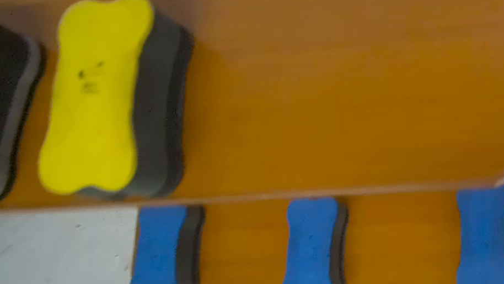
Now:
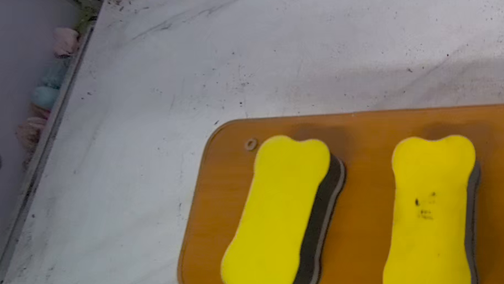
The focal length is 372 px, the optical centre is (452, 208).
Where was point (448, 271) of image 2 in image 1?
[111, 149]
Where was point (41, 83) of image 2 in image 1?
out of view
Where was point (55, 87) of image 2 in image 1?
out of view
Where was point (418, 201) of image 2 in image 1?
[82, 73]
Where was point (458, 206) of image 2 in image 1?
[125, 75]
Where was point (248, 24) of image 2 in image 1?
out of view
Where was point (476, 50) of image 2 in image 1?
out of view
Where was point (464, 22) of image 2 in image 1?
out of view
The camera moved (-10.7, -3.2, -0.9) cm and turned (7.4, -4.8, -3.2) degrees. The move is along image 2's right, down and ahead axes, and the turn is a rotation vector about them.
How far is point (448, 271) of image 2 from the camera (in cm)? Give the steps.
In image 1: (111, 149)
Lens distortion: small
Corrected for the turn = (111, 149) rotated by (-7.4, 4.8, 3.2) degrees = (171, 183)
Shift in x = 171 − 448 = -277 px
Pixels from centre = 171 − 452 = -281 px
Depth = (focal length × move right − pixels from centre × move ahead) / shift = (372 × (-10.7) − (-281) × (-0.9)) / (-277) = (-3980.4 − 252.9) / (-277) = -4233.3 / (-277) = 15.3 cm
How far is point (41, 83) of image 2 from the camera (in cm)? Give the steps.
In image 1: out of view, so can't triangulate
Estimated depth ≈ 51.4 cm
